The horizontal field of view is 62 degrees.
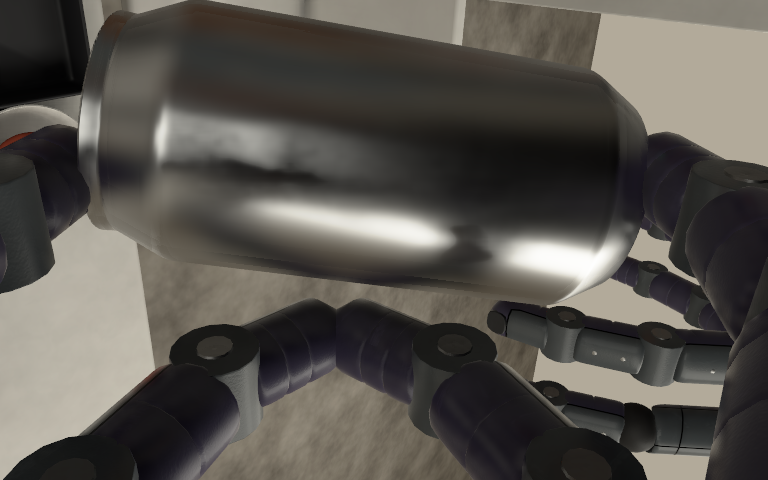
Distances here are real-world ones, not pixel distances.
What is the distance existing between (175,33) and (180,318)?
2.059 metres

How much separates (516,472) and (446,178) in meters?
0.057

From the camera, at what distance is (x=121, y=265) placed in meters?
0.943

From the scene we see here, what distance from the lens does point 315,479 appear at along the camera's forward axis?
10.122 ft

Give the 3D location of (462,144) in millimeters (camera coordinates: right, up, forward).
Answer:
(16, 19, 127)

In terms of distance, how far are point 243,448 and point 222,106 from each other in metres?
2.630

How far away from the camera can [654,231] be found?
1.369 ft

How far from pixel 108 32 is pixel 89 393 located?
96.7cm

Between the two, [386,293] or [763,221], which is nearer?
[763,221]

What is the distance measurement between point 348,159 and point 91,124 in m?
0.050

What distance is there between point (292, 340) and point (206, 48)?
66 millimetres

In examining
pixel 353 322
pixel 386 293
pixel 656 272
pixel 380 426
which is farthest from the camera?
pixel 380 426

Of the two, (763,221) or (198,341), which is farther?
(198,341)

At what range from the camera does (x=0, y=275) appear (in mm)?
105

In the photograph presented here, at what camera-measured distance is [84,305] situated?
913 mm

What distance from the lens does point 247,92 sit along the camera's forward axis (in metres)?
0.122

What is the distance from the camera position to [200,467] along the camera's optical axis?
12.2 cm

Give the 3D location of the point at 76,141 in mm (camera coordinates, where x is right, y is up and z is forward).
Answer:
(-63, 20, 130)

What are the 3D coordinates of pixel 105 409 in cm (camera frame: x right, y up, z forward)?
(-43.9, -26.7, 100.0)

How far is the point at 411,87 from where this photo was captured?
12.8 centimetres

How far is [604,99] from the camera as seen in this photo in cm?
13.8

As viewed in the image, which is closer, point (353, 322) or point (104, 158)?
point (104, 158)

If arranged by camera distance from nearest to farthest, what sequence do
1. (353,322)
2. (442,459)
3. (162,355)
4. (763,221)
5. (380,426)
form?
(763,221), (353,322), (162,355), (380,426), (442,459)
